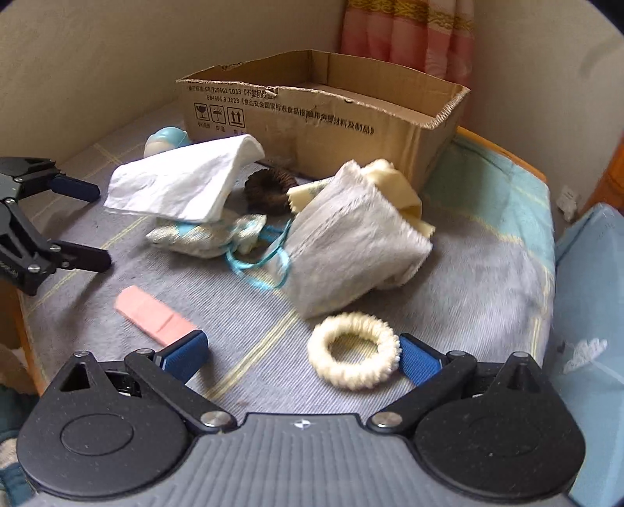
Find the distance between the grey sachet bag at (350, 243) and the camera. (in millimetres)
Around 143 millimetres.

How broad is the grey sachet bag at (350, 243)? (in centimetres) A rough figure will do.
My estimate is 8 centimetres.

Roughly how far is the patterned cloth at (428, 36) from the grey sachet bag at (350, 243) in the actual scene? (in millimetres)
Looks like 734 millimetres.

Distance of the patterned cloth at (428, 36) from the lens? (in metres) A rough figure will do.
Its depth is about 0.50 metres.

